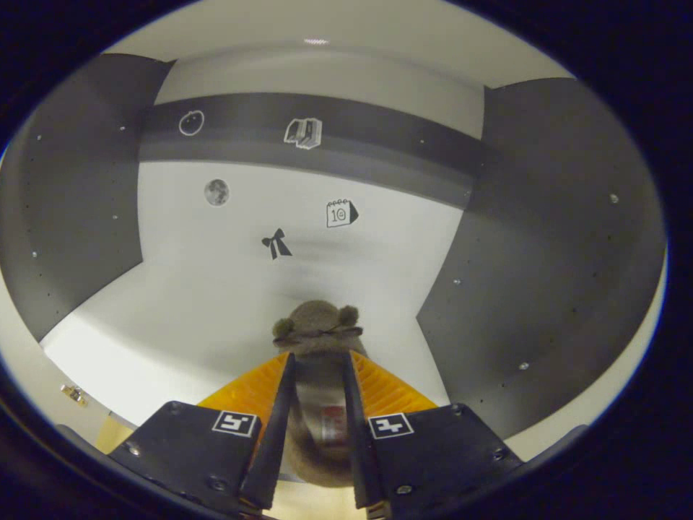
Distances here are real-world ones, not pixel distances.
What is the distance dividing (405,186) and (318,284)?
0.636 ft

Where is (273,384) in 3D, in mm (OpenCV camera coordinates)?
(-36, 74, 101)

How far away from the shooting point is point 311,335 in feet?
0.570

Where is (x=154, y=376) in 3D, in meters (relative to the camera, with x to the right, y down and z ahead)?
(-0.183, 0.130, 0.138)

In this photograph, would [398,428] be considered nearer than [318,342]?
Yes

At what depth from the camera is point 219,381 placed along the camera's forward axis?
170 mm

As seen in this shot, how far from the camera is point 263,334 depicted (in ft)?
0.826

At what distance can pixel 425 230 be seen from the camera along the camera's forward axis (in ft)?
0.987

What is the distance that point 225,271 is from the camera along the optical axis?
316 mm

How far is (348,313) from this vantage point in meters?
0.207

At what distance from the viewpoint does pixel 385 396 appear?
9.4cm

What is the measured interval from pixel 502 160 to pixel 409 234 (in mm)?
170

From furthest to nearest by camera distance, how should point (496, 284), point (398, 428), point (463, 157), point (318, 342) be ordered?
point (463, 157)
point (496, 284)
point (318, 342)
point (398, 428)

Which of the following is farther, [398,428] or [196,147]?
[196,147]

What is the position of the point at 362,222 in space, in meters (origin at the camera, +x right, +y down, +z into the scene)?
(0.021, -0.054, 0.294)

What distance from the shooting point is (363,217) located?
0.292 meters

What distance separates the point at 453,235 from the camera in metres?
0.303

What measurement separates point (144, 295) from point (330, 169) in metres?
0.326

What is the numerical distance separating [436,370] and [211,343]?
0.278m

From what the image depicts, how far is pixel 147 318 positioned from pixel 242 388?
0.744 feet

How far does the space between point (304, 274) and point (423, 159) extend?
23.8 centimetres

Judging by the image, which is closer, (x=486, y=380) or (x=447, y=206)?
(x=486, y=380)

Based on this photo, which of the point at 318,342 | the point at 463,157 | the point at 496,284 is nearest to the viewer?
the point at 318,342
